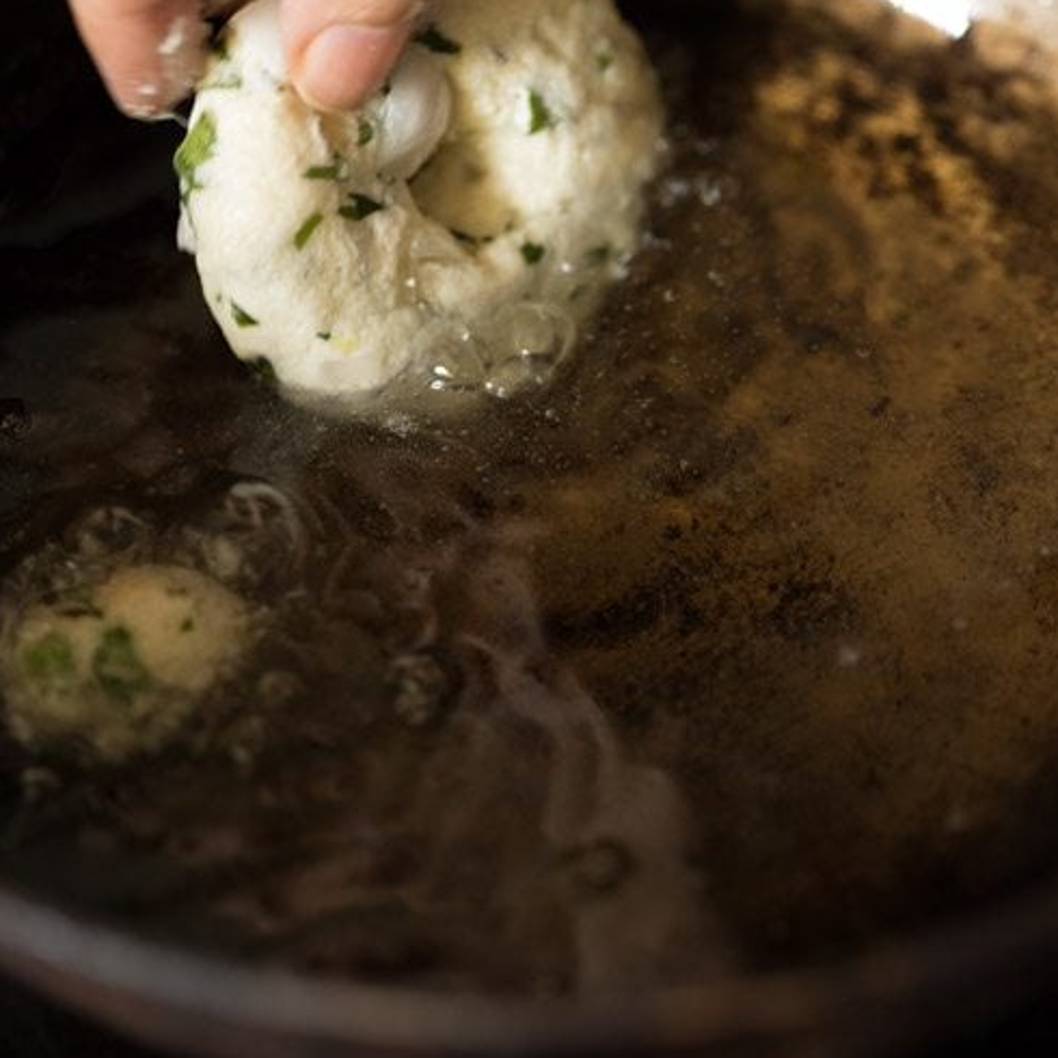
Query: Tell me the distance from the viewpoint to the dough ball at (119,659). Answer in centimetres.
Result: ~30.7 centimetres
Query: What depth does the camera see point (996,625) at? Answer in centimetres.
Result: ~31.7 centimetres
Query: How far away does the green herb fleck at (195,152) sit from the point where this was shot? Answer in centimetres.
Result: ~31.9 centimetres
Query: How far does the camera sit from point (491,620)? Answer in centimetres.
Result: ~31.6 centimetres
